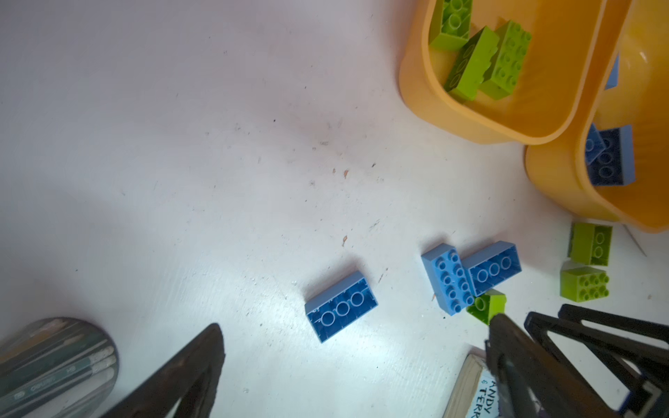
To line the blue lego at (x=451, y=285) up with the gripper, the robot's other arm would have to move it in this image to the left.
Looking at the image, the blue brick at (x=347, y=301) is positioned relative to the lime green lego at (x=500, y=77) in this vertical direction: down.
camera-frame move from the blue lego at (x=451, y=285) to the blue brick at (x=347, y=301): 4.4 in left, 0.3 in down and 0.9 in back
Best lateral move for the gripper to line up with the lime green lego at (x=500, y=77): right.
